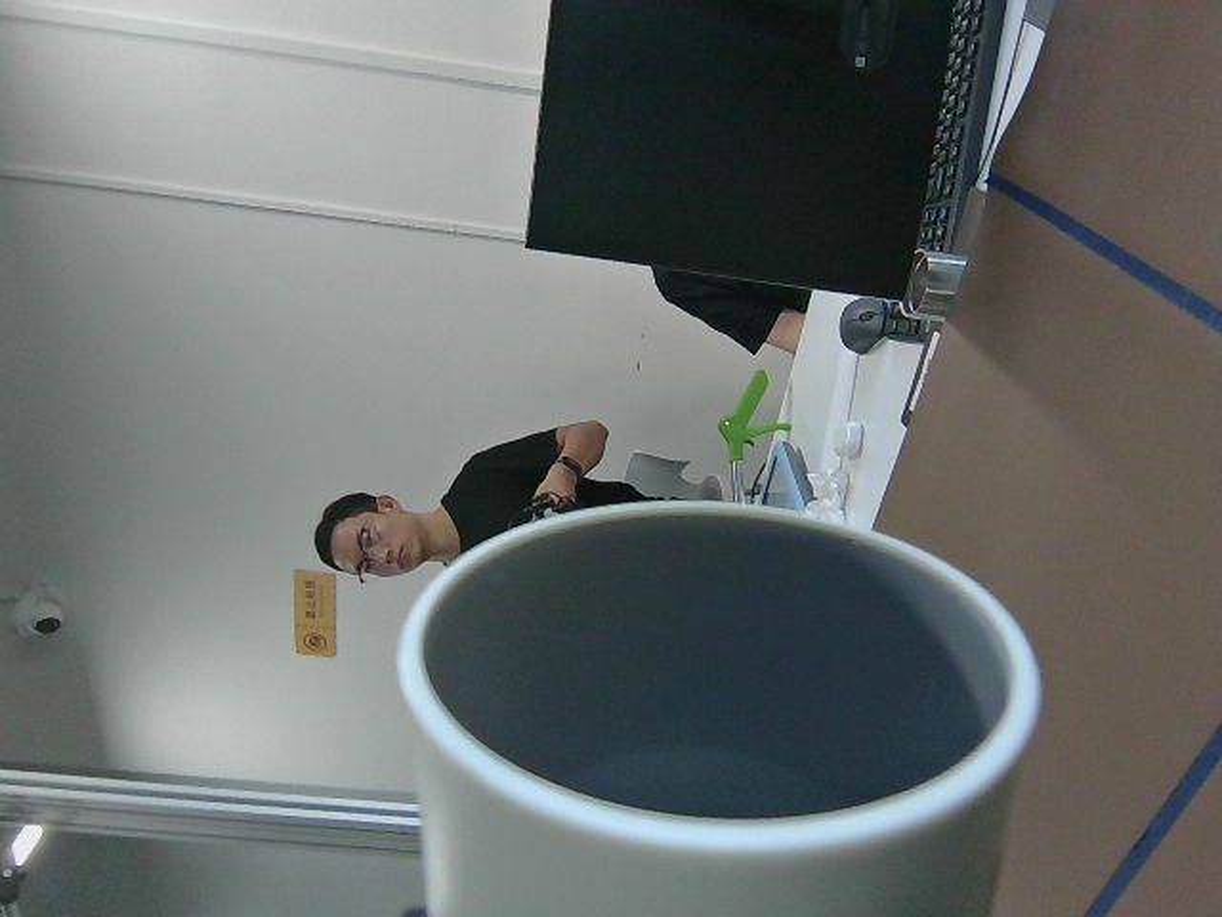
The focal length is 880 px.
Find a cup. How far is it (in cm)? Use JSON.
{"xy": [684, 707], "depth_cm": 15.6}
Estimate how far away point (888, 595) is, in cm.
13.7
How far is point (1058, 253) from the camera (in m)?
0.57
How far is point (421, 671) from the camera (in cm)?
11.4
